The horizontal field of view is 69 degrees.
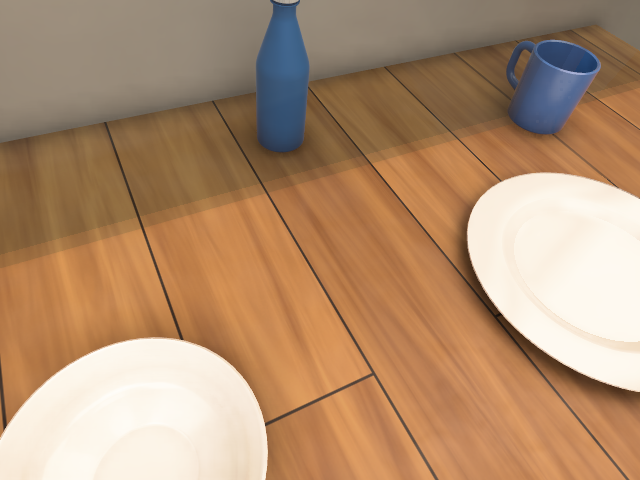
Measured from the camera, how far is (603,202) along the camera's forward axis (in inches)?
20.36

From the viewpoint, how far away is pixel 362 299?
42.3 centimetres

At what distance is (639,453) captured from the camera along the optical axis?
14.05 inches

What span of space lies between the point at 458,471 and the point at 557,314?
0.580 feet

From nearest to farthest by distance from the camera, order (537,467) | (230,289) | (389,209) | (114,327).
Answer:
1. (537,467)
2. (114,327)
3. (230,289)
4. (389,209)

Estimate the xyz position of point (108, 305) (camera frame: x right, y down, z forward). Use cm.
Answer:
(-17.9, 5.6, 39.6)

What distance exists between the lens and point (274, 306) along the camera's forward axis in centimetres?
41.0

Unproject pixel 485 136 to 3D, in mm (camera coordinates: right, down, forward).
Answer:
(212, -133, 598)

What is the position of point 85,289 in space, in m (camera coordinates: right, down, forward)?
(-0.203, 0.043, 0.403)

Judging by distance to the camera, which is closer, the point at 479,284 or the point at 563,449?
the point at 563,449

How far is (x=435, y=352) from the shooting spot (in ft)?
1.298

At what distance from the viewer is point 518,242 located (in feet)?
1.568

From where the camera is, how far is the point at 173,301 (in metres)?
0.404

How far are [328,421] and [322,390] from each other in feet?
0.079

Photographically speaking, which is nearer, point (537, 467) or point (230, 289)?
point (537, 467)

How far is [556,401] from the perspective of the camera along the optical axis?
378 millimetres

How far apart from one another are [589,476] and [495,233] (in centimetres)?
22.3

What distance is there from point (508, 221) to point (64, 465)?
0.438 meters

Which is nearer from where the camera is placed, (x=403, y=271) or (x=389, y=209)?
(x=403, y=271)

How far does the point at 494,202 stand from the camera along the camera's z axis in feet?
1.640

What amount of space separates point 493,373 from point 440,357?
45 millimetres

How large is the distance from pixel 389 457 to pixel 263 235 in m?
0.229

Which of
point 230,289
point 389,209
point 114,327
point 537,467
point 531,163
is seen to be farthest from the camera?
point 531,163
